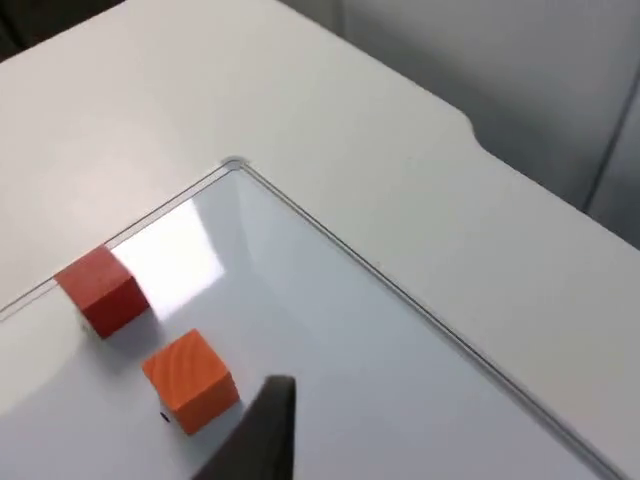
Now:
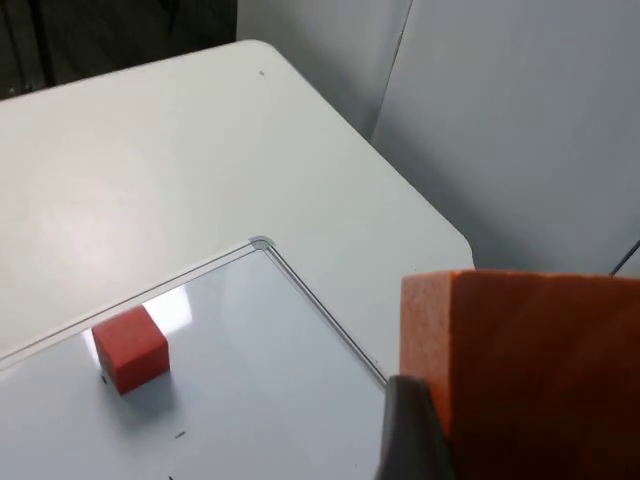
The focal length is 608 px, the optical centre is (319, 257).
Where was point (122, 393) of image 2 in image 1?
[104, 337]
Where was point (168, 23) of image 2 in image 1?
out of view
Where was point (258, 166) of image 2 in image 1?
[226, 86]
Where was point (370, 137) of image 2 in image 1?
[352, 33]
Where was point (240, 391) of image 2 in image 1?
[227, 316]
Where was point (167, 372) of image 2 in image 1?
[148, 309]
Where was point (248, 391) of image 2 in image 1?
[235, 314]
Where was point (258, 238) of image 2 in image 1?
[229, 159]
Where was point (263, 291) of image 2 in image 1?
[242, 211]
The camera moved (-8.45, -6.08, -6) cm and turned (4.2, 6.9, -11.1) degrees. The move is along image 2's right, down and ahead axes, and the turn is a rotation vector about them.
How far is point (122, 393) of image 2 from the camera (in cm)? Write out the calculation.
Match in image 1: (104, 337)
Lens distortion: small
Corrected for the turn = (104, 337) rotated by (-4.2, -6.9, 11.1) degrees = (-2, 335)
Shift in x = -2 - 122 = -124 px
Pixels from centre = -2 - 319 = -321 px
Depth = (focal length × move right - pixels from centre × move ahead) / shift = (608 × (-8.45) - (-321) × (-6)) / (-124) = (-5137.6 - 1926) / (-124) = -7063.6 / (-124) = 57.0 cm
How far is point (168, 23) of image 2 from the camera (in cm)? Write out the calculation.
Match in image 1: out of view, so can't triangulate
Estimated depth ≈ 237.1 cm
